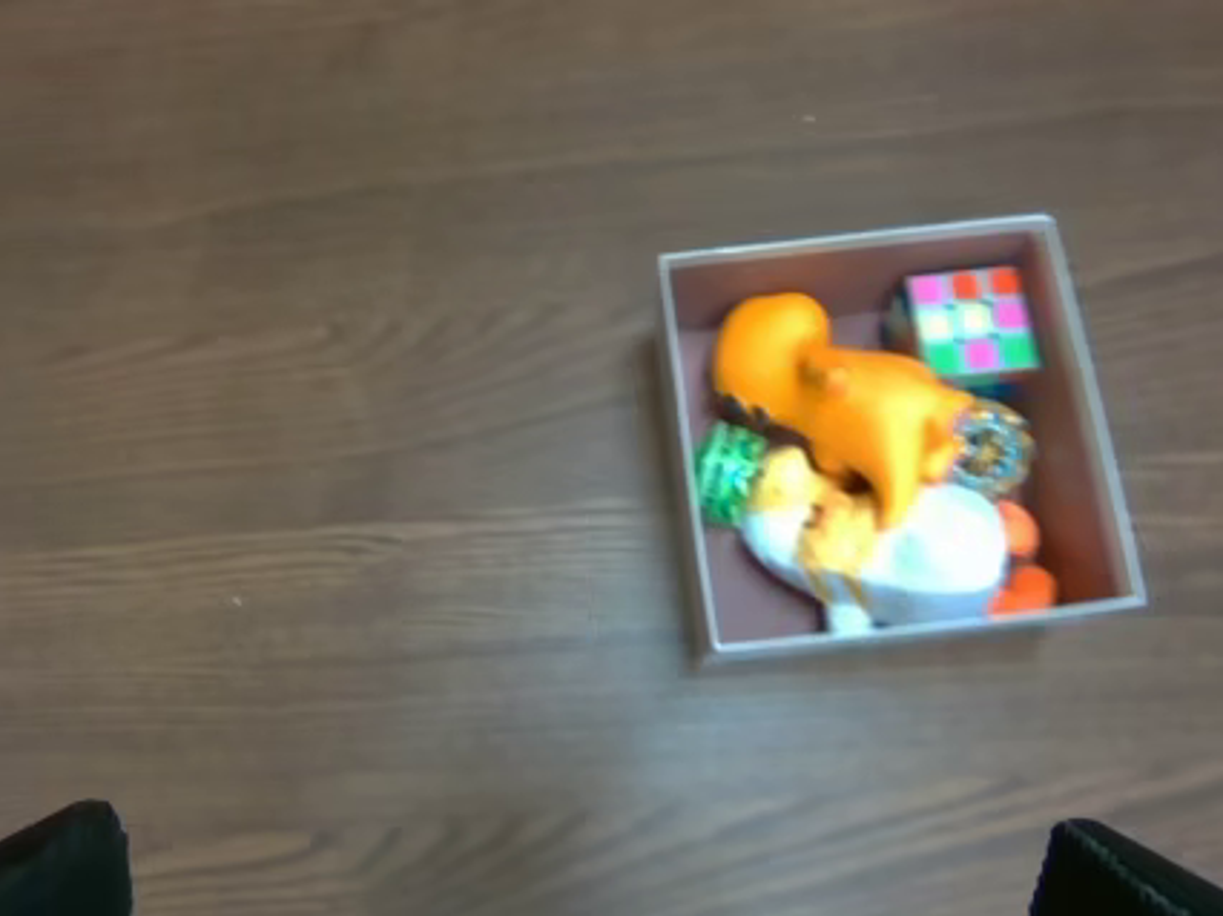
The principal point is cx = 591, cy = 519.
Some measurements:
Hey, could you tell me where the orange toy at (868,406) sits relative to the gripper camera? Give me x, y, z in centimeters, with the axes defined as x right, y down, z forward.
(13.1, -5.3, 43.6)
